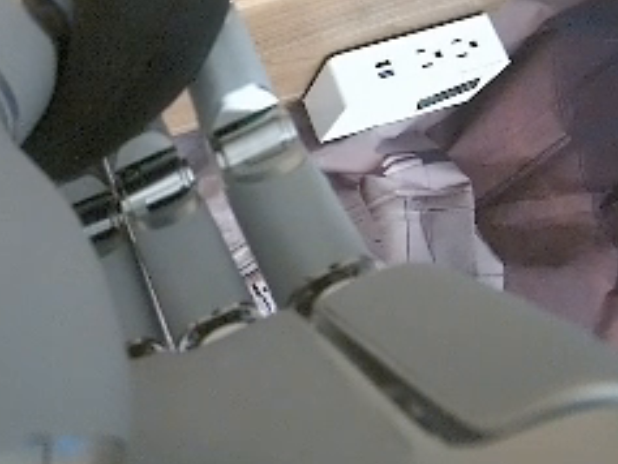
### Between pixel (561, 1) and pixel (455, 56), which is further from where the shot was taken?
Pixel (561, 1).

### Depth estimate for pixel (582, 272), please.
620 millimeters.

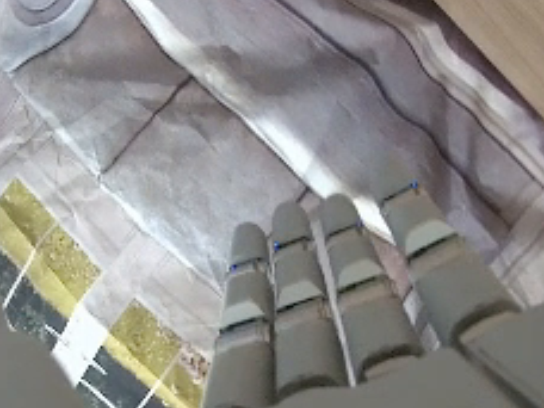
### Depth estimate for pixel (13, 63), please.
661 millimeters.

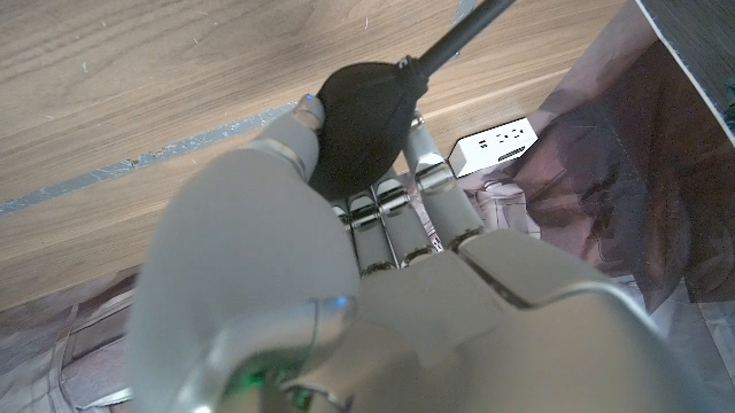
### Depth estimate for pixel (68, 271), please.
467 millimeters.

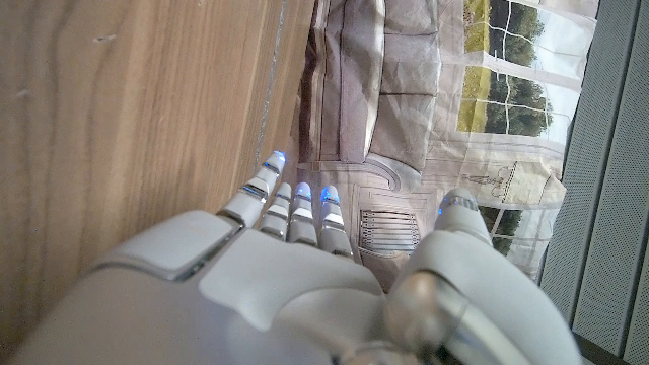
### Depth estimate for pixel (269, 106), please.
397 millimeters.

